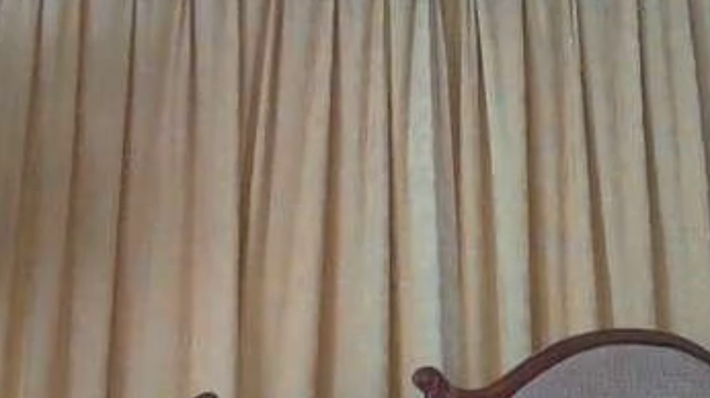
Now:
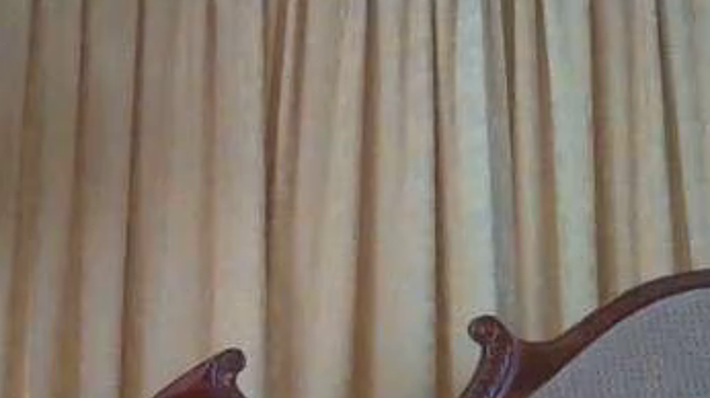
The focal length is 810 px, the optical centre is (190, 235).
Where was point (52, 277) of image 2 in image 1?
[45, 325]
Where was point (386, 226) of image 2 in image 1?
[346, 283]
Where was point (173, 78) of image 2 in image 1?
[158, 148]
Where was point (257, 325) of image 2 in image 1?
[230, 371]
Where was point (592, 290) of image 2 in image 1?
[526, 343]
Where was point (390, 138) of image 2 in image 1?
[350, 205]
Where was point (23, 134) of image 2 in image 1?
[21, 194]
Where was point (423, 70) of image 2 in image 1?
[380, 146]
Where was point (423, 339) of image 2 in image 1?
[377, 385]
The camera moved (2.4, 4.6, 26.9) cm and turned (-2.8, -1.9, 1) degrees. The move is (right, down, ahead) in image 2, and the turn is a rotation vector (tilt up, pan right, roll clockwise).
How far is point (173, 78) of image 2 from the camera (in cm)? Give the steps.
In image 1: (158, 148)
Lens distortion: small
Corrected for the turn = (158, 148) rotated by (2.8, 1.9, -1) degrees = (183, 108)
Parallax in y = 108 - 78 = 30 px
Pixels from centre = 108 - 235 = -127 px
Depth = (focal length * move down - pixels from centre * move ahead) / parallax = (810 * 4.6 - (-127) * 26.9) / 30 = (3726 - (-3416.3)) / 30 = 7142.3 / 30 = 238.1 cm
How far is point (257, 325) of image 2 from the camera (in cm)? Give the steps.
In image 1: (230, 371)
Lens distortion: small
Corrected for the turn = (230, 371) rotated by (2.8, 1.9, -1) degrees = (259, 330)
Parallax in y = 330 - 325 = 5 px, too small to triangulate
Depth by eye: about 226.3 cm
